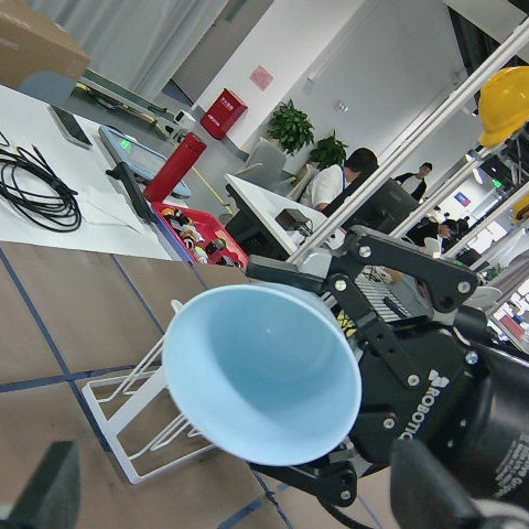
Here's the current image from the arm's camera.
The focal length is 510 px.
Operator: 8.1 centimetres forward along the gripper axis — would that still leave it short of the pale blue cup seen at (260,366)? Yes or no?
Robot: yes
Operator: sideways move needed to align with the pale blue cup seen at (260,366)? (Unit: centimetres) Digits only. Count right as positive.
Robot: +1.8
